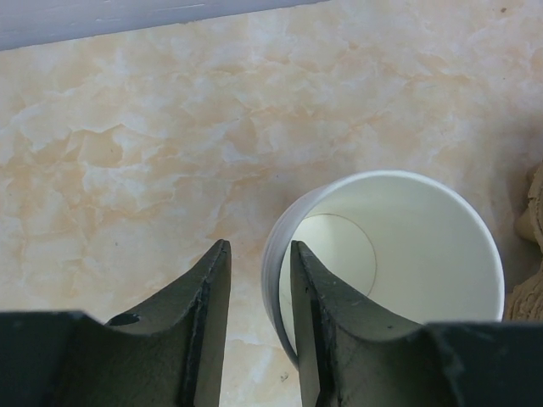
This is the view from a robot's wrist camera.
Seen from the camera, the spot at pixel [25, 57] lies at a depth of 24.3 centimeters.
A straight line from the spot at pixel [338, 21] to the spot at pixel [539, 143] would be 19.5 centimeters long.
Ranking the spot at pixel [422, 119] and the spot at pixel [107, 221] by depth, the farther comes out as the spot at pixel [422, 119].
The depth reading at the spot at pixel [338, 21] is 28.7 centimeters.
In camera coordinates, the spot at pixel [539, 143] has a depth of 30.8 centimeters.
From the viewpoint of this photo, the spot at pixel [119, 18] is 25.5 centimeters away.
